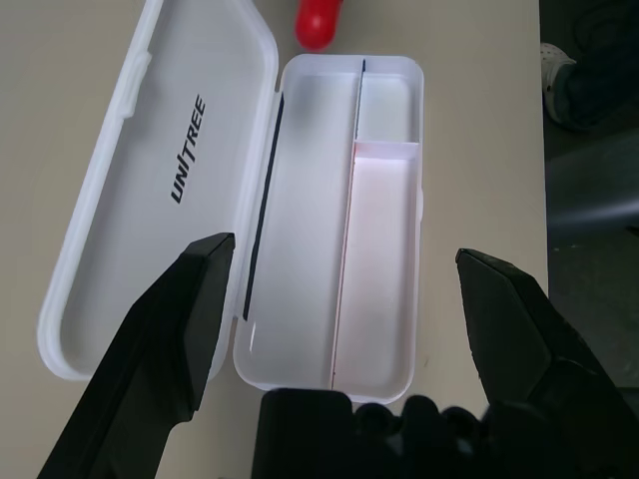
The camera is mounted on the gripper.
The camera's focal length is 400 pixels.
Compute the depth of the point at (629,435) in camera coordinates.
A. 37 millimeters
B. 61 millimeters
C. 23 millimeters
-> B. 61 millimeters
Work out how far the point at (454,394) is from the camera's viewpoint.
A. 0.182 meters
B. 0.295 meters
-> A. 0.182 meters
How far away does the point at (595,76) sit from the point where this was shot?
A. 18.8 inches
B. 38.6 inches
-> B. 38.6 inches
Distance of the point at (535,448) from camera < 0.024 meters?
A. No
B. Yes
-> A. No
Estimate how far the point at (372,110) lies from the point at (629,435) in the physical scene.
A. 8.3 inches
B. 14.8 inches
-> A. 8.3 inches
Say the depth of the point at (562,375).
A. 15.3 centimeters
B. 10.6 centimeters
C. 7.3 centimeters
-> C. 7.3 centimeters
